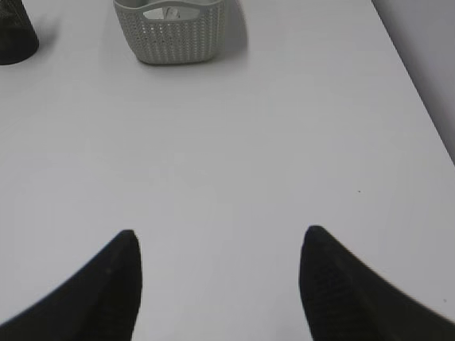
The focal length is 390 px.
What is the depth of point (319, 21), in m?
0.591
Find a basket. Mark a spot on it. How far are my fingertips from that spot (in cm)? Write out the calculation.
Where the fingertips would meet: at (222, 257), depth ~ 12.1 cm
Basket: at (167, 32), depth ~ 48.8 cm
Forward = object depth - fingertip depth = 48.8 - 12.1 = 36.7 cm
Right of the fingertips ~ -7.3 cm
Down from the fingertips ~ -20.5 cm
Distance = sqrt(forward**2 + right**2 + down**2) = sqrt(36.7**2 + (-7.3)**2 + (-20.5)**2) = 42.7 cm
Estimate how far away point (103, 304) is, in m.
0.087
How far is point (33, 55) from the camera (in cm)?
55.2
